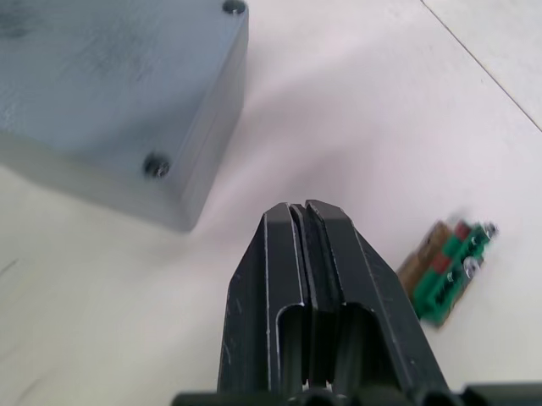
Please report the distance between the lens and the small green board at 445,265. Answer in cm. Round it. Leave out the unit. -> 14
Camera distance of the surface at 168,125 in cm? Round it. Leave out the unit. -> 9
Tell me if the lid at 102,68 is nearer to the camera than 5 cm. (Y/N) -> N.
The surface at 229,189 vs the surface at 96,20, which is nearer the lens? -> surface at 96,20
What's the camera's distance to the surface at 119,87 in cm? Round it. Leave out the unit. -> 10
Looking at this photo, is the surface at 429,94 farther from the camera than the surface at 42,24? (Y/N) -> Y.
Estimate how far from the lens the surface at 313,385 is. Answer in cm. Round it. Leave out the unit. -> 7
